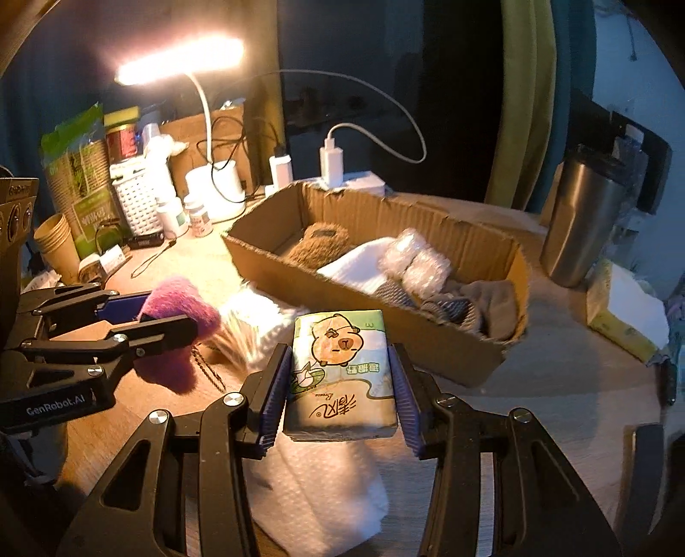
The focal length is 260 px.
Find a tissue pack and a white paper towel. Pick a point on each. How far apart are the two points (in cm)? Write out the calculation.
Tissue pack: pixel (340, 368), depth ~ 10.8 cm
White paper towel: pixel (317, 484), depth ~ 12.0 cm
Offset in the image plane ~ 8.3 cm
Depth offset = 12.0 - 10.8 = 1.2 cm
Straight-line distance = sqrt(offset in the image plane**2 + depth offset**2) = sqrt(8.3**2 + 1.2**2) = 8.4 cm
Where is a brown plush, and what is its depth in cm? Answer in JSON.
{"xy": [317, 248], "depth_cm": 25.1}
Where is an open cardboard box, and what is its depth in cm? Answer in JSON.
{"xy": [463, 351], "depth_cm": 14.6}
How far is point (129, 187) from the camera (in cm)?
29.5
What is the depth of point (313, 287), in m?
0.19
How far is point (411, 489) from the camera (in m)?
0.12
